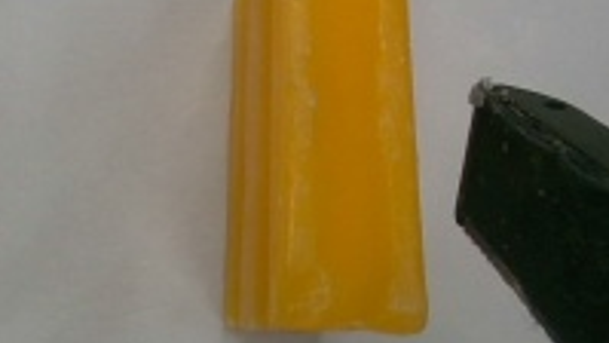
Where in the image do you see the yellow ridged plastic block, and how far from the camera (in mm)?
column 328, row 96, 139 mm
between the spot at column 182, row 1 and the spot at column 50, row 286 which is further from camera
the spot at column 182, row 1
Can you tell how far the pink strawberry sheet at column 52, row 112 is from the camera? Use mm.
I don't see the pink strawberry sheet anywhere in the frame.
